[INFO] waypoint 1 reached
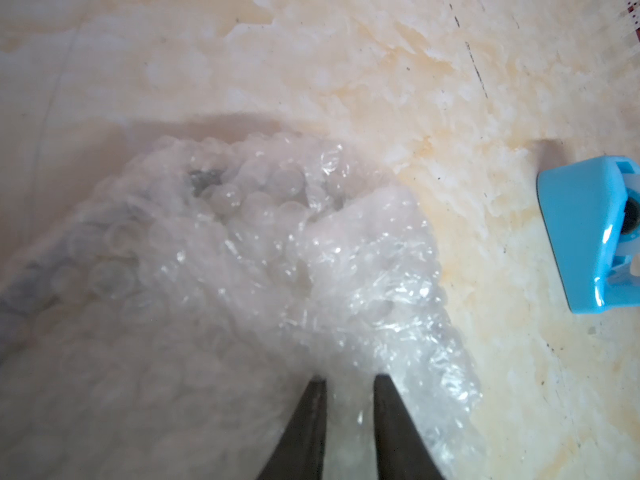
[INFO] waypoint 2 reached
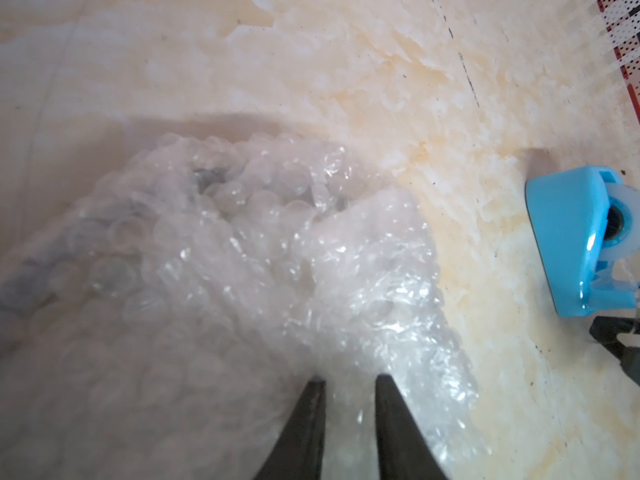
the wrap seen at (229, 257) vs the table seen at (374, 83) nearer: the wrap
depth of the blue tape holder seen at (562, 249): 17.7 cm
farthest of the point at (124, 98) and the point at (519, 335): the point at (519, 335)
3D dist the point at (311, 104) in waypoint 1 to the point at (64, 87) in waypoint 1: 9.0 cm
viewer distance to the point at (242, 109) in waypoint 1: 12.0 cm
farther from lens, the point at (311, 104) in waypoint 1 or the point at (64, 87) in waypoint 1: the point at (311, 104) in waypoint 1
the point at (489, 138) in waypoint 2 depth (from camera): 18.8 cm
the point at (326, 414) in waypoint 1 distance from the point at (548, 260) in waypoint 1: 19.0 cm
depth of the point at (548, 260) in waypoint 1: 17.9 cm
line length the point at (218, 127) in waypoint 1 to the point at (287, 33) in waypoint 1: 6.1 cm
